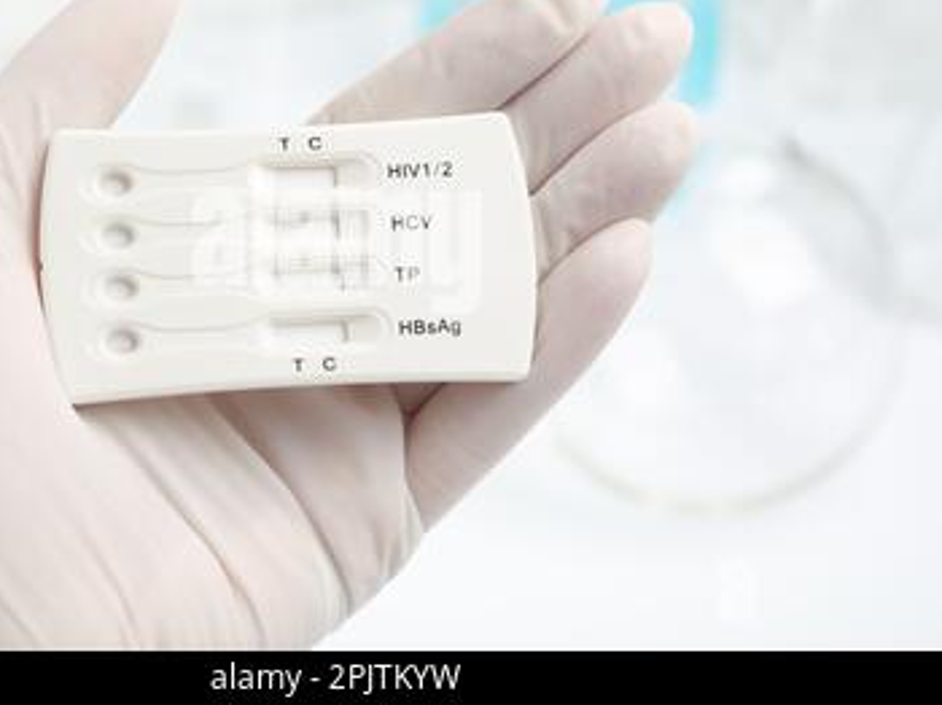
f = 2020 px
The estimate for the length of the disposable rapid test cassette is 8.0cm.
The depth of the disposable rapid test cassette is 33.1cm.
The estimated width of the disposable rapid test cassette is 4.1cm.
